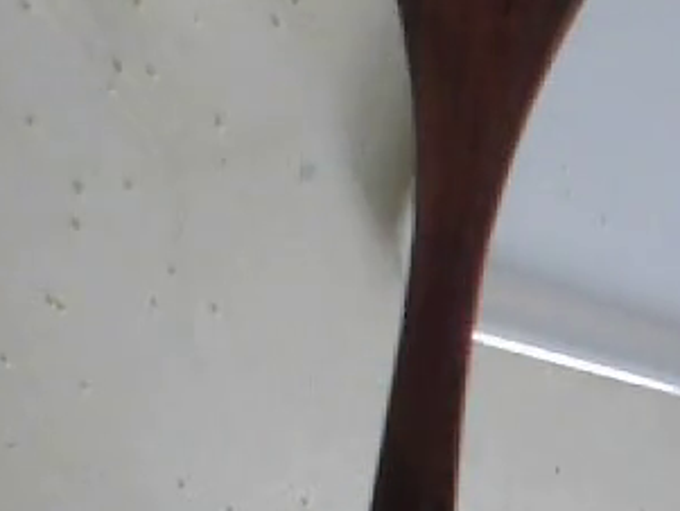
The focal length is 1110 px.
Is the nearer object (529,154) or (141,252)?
(141,252)

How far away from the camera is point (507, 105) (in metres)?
0.106

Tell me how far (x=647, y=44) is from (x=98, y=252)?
5.99 inches

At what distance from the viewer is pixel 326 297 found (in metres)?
0.285

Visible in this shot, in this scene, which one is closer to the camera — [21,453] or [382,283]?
[21,453]

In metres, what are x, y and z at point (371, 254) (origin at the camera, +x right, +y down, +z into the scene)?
(0.008, 0.000, 0.286)

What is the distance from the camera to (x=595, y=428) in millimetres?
350

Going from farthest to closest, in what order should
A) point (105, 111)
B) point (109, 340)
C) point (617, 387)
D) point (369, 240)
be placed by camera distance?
1. point (617, 387)
2. point (369, 240)
3. point (109, 340)
4. point (105, 111)

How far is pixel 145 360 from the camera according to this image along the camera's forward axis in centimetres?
26.9

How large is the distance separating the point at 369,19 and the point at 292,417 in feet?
0.346

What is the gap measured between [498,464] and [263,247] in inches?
4.52

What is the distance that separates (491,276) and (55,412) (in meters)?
0.119

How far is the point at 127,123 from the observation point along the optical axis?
0.245 m

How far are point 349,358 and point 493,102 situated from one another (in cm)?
19.5

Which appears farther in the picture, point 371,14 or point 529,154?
point 529,154

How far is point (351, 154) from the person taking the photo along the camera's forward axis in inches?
10.69

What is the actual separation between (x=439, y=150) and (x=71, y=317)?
0.168 meters

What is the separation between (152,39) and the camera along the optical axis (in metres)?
0.240

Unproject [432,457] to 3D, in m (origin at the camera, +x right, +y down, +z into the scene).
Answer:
(0.008, 0.019, 0.101)

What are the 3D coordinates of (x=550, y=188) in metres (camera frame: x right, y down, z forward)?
(0.057, -0.018, 0.300)

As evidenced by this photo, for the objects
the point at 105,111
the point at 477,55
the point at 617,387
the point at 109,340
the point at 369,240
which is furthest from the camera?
the point at 617,387

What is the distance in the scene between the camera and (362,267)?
11.25 inches

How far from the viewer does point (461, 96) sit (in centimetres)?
10.6
